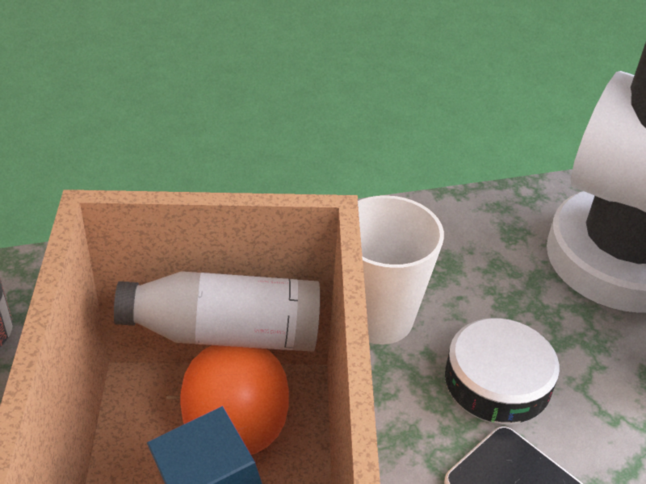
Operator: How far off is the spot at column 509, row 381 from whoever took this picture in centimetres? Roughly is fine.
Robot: 68
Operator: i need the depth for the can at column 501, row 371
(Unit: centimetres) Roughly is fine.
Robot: 69
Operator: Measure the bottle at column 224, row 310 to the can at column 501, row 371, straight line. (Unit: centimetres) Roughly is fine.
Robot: 22
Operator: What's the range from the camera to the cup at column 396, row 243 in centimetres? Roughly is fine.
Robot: 75
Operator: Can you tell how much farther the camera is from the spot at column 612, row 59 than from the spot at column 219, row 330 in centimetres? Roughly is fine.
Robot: 194
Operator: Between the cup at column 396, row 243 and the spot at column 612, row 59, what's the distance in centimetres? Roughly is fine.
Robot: 202
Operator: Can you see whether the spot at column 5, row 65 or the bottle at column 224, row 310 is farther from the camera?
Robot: spot at column 5, row 65
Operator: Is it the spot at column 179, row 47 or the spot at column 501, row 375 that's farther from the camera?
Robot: spot at column 179, row 47
